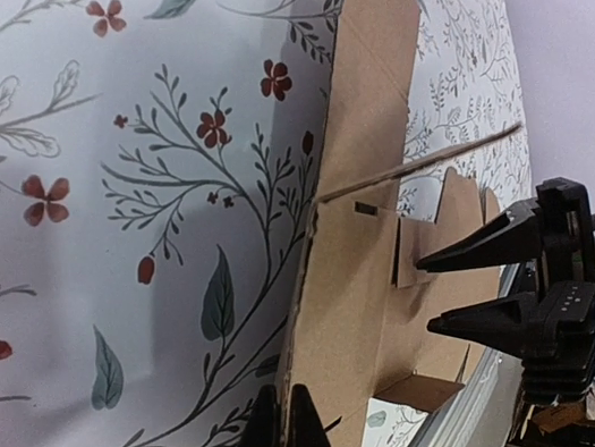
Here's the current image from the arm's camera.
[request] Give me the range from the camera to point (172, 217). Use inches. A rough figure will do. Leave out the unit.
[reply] 4
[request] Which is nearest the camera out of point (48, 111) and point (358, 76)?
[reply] point (48, 111)
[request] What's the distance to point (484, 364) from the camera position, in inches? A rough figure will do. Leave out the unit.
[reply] 16
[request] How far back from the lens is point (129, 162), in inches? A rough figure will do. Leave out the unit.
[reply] 4
